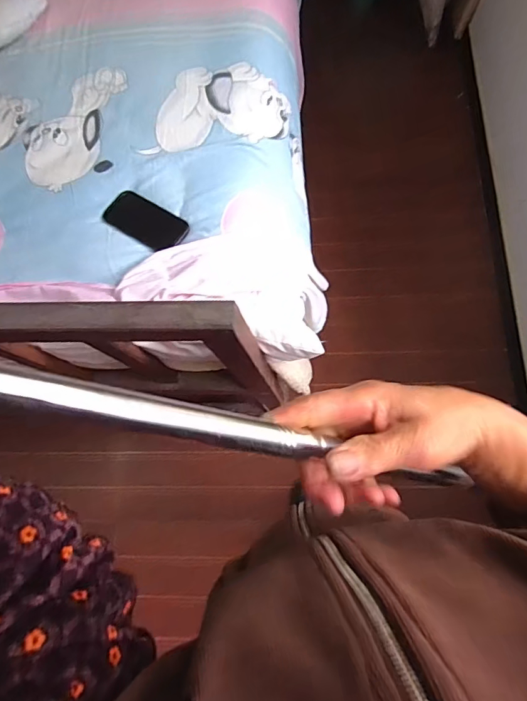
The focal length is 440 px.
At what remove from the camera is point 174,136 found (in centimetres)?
90.8

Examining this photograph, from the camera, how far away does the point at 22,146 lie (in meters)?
0.95

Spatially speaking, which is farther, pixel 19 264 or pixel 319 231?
pixel 319 231

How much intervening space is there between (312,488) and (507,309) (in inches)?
49.97

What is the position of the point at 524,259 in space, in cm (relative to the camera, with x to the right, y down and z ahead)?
(71.2, -24.8, 114.5)

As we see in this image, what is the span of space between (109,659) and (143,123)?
961 millimetres

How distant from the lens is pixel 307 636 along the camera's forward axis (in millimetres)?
198

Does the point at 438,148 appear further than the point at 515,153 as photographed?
Yes

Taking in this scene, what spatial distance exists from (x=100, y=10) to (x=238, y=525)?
1.54 metres

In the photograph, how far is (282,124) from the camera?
94.2cm

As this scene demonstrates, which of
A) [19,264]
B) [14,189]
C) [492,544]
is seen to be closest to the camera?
[492,544]

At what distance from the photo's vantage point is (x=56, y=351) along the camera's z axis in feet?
2.59

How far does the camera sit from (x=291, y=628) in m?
0.21

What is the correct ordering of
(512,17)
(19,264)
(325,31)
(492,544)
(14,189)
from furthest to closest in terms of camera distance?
1. (325,31)
2. (512,17)
3. (14,189)
4. (19,264)
5. (492,544)

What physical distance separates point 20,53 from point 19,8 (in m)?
0.10

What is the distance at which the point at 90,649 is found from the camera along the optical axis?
0.23 metres

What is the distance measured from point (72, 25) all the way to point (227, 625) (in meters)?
1.30

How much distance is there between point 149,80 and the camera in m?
0.97

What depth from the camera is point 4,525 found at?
8.91 inches

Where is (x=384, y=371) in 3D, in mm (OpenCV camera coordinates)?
(356, 59, 1255)

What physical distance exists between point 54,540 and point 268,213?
730 mm

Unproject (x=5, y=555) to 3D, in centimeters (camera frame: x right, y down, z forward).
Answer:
(-12.4, 9.9, 22.0)

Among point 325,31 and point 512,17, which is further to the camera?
point 325,31
